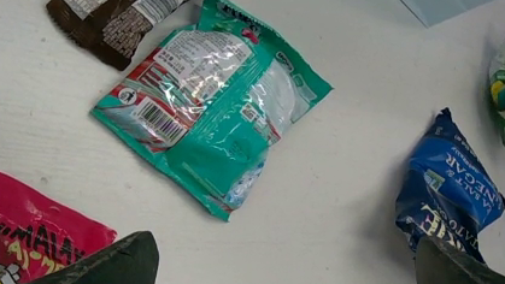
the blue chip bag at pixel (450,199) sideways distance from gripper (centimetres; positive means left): -15.9
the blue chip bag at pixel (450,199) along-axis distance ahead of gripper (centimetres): 22.4
